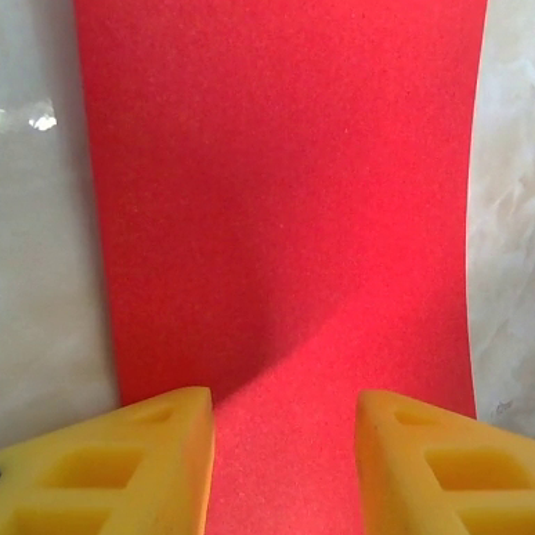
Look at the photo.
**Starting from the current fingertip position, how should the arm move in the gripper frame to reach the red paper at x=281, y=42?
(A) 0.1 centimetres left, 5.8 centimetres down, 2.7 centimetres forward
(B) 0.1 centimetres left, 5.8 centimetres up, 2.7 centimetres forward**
B

